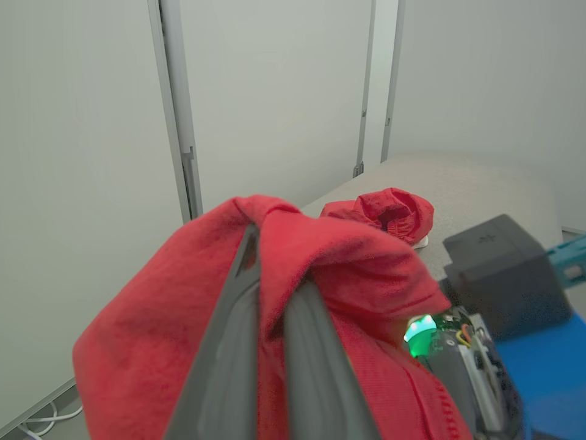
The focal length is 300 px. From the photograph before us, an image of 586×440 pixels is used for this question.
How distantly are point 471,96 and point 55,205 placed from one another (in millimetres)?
1456

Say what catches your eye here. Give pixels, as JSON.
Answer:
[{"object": "cloth", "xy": [155, 341]}]

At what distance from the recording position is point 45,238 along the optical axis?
518 millimetres

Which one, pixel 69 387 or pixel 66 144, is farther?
pixel 69 387

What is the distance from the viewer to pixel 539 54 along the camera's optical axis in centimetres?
104.8

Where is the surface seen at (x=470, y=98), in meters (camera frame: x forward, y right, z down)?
(1.235, 0.732, -0.501)

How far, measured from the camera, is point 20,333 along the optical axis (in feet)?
1.694

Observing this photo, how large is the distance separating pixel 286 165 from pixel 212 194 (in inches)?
14.02

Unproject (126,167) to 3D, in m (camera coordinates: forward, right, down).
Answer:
(0.617, -0.359, -0.113)

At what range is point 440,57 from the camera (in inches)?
49.15

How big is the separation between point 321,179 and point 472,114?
26.75 inches

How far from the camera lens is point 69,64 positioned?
1.586 ft

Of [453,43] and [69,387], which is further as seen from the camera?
[453,43]

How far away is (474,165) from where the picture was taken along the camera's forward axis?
1.047m

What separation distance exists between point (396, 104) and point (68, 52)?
4.438 feet

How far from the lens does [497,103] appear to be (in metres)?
1.182

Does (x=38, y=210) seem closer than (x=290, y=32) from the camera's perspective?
Yes

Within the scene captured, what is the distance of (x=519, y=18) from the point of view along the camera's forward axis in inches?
40.98
